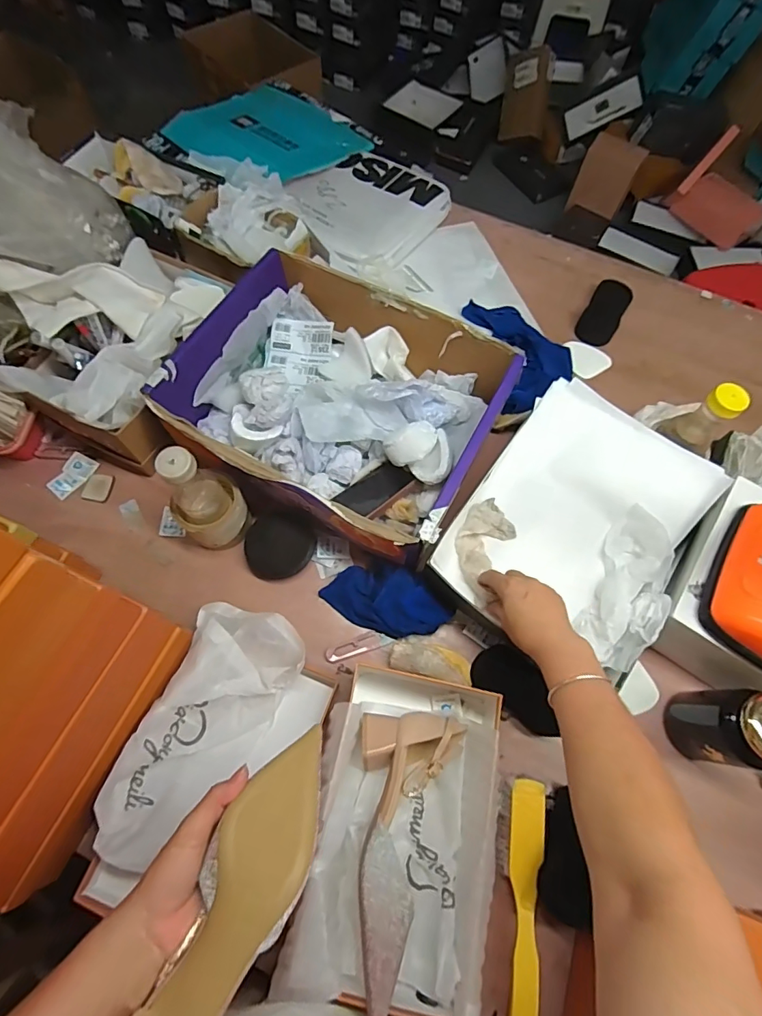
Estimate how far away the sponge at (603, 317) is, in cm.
85.0
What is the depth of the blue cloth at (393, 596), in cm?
63.1
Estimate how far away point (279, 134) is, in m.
0.967
